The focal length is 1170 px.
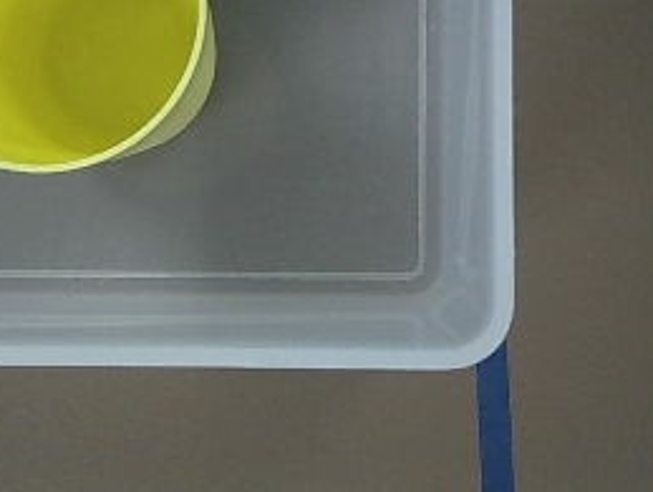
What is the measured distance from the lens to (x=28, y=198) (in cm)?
36.3

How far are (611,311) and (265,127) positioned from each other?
120mm

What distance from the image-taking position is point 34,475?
364 mm

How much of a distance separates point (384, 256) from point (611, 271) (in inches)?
2.75

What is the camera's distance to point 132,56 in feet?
1.181

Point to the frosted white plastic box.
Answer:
[480,117]

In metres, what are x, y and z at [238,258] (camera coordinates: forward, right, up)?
(0.360, -0.027, -0.004)

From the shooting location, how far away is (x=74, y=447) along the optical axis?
363 mm

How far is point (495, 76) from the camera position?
26.2cm

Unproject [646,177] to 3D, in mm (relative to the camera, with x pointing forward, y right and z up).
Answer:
(355, 98, 21)

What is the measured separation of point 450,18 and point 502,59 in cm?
9.8

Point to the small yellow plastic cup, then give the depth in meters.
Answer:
[41,6], 0.349 meters

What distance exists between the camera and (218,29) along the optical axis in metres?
0.361

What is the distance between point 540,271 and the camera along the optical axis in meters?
0.356

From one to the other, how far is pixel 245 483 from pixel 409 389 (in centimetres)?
5.7

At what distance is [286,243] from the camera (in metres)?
0.359
